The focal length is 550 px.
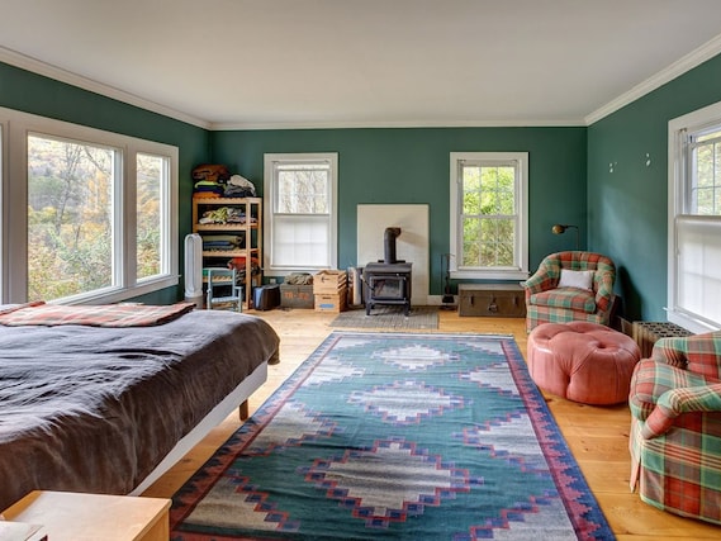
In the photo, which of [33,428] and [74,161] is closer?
[33,428]

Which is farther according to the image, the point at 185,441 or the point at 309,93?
the point at 309,93

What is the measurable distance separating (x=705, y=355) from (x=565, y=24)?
2139 mm

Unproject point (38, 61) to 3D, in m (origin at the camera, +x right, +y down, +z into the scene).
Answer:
(-2.52, -1.64, 4.31)

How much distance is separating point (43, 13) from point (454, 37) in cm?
255

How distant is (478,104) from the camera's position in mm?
6072

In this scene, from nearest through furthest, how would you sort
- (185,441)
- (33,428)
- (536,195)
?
(33,428), (185,441), (536,195)

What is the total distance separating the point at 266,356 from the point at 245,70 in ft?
8.68

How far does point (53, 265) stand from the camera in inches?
188

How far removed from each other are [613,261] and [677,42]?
2.88 m

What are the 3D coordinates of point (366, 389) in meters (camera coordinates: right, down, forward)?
(0.05, 0.85, 3.89)

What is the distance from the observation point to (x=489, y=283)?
24.1 feet

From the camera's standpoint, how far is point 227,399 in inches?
108

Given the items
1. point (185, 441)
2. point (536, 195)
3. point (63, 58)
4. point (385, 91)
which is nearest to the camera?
point (185, 441)

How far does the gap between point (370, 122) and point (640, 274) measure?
3806 mm

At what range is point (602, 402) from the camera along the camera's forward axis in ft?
11.5

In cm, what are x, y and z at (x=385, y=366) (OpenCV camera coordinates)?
(21, 79, 447)

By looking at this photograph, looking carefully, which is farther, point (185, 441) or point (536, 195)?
point (536, 195)

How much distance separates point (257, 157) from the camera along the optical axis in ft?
24.9

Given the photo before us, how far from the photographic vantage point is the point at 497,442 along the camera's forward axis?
2994 millimetres

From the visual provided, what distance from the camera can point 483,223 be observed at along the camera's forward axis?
24.2ft

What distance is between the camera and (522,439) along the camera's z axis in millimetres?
3049

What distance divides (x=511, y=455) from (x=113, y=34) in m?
3.63
